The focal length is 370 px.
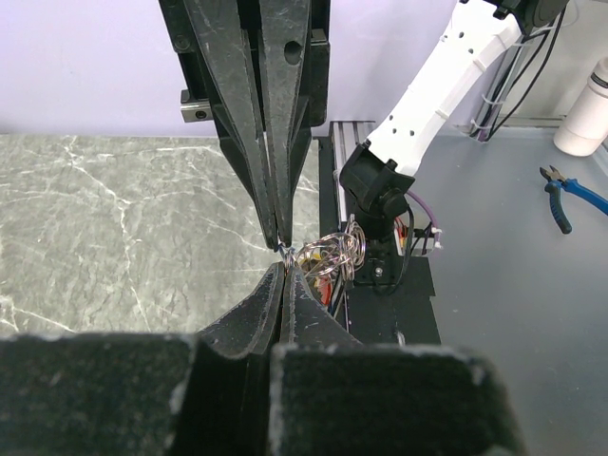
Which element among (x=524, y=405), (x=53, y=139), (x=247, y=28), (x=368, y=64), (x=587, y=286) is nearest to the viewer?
(x=247, y=28)

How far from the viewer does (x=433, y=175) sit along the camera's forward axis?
0.67 m

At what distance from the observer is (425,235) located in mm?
570

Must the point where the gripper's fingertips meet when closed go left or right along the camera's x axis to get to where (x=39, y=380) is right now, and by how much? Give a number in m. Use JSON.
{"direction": "left", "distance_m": 0.017}

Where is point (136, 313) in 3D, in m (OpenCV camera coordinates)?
(-0.221, 0.111, 0.491)

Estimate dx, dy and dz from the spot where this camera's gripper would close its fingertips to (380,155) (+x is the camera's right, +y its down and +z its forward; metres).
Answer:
(0.101, -0.110, 0.307)

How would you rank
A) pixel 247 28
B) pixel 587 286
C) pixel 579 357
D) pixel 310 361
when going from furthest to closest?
pixel 587 286 > pixel 579 357 > pixel 247 28 > pixel 310 361

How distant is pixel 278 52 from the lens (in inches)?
5.65

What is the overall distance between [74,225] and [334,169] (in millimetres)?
445

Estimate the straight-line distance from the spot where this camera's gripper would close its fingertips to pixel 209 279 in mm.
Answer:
402

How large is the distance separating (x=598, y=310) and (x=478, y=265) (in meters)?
0.16

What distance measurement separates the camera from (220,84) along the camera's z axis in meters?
0.14

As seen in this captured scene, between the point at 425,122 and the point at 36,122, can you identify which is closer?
the point at 425,122

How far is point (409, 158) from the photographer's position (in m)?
0.44

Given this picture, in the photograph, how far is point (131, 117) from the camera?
0.76 m

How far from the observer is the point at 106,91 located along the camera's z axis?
713mm

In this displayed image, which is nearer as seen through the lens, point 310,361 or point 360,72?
point 310,361

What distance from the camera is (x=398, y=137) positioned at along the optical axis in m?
0.44

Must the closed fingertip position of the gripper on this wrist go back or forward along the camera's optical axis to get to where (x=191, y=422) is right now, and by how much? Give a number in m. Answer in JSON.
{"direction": "back", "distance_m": 0.112}

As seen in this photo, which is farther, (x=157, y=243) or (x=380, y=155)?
(x=157, y=243)

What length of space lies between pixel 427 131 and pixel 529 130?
0.47 meters

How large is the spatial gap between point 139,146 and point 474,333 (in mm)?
659

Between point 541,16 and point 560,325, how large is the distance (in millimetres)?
374

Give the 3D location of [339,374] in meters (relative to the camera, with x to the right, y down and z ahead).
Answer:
(0.003, 0.012, 0.032)

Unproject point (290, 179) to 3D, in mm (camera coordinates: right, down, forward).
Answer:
(-5, -22, 161)

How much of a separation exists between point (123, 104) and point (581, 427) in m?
0.88

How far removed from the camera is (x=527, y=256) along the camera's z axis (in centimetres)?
55.7
